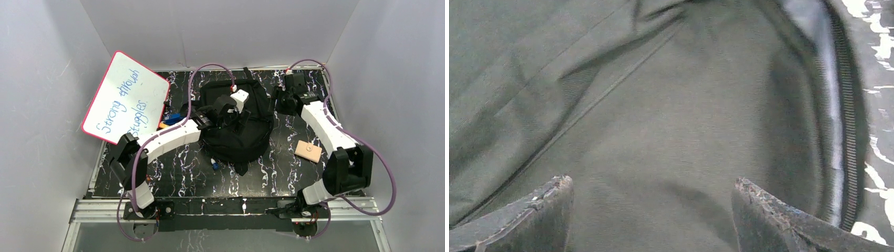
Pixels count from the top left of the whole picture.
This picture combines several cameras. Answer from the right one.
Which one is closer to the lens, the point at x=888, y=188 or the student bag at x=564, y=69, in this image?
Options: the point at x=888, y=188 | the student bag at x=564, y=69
the student bag at x=564, y=69
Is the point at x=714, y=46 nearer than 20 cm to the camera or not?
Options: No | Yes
No
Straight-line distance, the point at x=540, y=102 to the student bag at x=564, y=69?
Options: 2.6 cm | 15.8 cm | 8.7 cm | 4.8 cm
2.6 cm
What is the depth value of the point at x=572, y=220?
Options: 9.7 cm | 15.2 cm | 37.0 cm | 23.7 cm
23.7 cm
